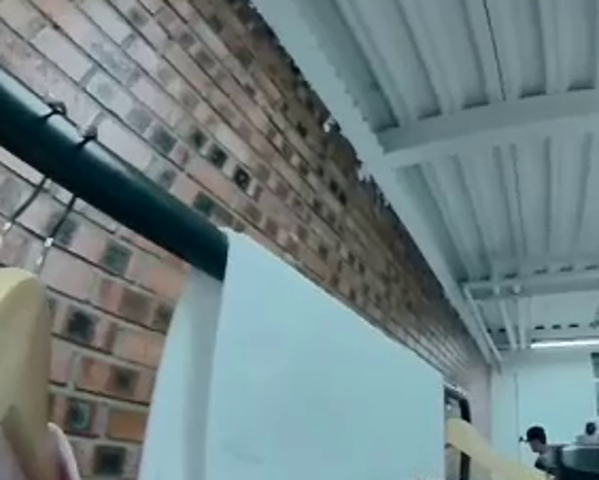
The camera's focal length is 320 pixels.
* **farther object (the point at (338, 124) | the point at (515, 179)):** The point at (515, 179)
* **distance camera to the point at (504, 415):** 3.11 metres
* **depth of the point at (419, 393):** 0.34 metres
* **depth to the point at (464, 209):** 2.06 metres
